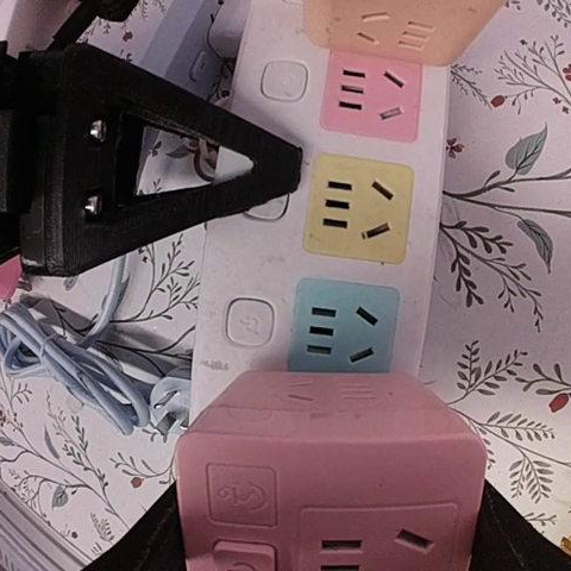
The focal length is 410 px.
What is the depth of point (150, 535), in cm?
6.2
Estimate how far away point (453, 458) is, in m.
0.066
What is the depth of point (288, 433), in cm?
6.9
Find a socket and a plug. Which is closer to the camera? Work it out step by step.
Socket: pixel (251, 268), depth: about 13.0 cm
Plug: pixel (332, 476), depth: about 6.6 cm
Compare the depths: 6.6 < 13.0
Closer: plug
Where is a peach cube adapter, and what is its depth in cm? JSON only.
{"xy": [403, 24], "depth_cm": 10.3}
